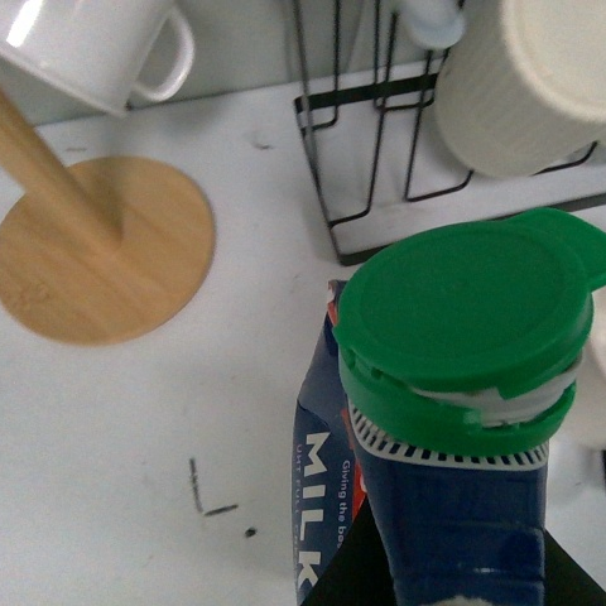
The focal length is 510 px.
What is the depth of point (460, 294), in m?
0.064
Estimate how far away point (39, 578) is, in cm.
23.8
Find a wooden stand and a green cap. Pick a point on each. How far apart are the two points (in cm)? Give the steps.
Wooden stand: at (102, 259), depth ≈ 28.9 cm
Green cap: at (469, 304), depth ≈ 6.3 cm
Difference in the image plane ≈ 17.0 cm
Depth difference = 28.9 - 6.3 = 22.6 cm
Straight-line distance = sqrt(difference in the image plane^2 + depth difference^2) = sqrt(17.0^2 + 22.6^2) = 28.3 cm
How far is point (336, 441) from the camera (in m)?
0.125
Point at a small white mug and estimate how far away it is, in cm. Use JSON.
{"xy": [85, 43], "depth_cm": 18.9}
